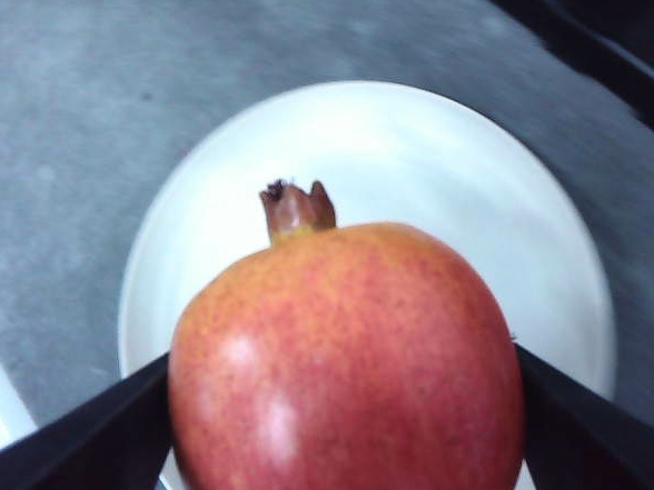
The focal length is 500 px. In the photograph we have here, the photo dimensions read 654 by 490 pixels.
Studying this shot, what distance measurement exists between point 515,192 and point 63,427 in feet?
0.570

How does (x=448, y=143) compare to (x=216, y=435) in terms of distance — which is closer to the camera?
(x=216, y=435)

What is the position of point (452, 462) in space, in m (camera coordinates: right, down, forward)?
(0.020, 0.035, 0.081)

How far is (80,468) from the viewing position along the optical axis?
74 millimetres

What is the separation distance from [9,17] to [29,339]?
199mm

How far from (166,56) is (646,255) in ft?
0.837

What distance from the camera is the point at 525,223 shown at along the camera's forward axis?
0.653 ft

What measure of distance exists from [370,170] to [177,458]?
16.5 centimetres

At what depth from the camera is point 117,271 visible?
26.2 cm

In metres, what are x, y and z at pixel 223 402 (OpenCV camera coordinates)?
(-0.017, 0.026, 0.085)

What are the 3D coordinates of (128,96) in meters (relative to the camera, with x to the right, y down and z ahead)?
(-0.108, -0.082, 0.280)

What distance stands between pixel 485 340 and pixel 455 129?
0.139m

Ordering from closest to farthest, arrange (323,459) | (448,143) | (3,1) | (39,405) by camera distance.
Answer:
(323,459) < (448,143) < (39,405) < (3,1)

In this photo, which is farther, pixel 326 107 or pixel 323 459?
pixel 326 107

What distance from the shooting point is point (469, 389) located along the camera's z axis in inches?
3.31

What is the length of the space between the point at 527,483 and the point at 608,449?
0.028 m

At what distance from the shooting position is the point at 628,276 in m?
0.202

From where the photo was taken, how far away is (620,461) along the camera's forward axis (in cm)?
7.0

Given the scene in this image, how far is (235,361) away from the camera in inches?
3.35

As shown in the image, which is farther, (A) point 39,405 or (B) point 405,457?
(A) point 39,405

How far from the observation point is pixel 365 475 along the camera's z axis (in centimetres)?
7.9

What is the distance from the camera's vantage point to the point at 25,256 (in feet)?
0.911

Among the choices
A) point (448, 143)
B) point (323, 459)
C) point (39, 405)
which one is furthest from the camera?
point (39, 405)
